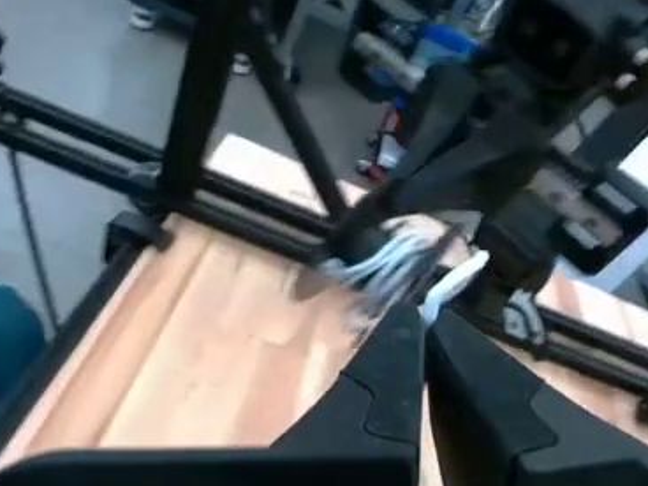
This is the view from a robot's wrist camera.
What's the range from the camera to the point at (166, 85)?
213.1 centimeters.

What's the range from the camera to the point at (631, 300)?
210.4 centimeters.

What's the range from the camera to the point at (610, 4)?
23.1 centimeters.

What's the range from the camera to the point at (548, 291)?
74.9 centimeters.

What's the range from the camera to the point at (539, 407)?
6.6 centimeters.

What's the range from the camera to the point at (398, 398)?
6.8 centimeters.

